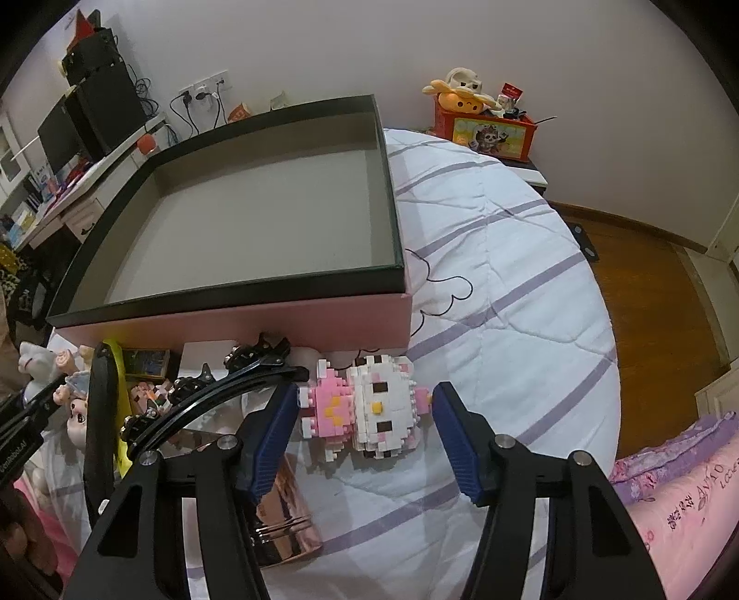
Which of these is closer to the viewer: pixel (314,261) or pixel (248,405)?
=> pixel (248,405)
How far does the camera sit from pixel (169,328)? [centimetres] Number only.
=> 12.9
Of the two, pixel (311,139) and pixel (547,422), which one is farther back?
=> pixel (311,139)
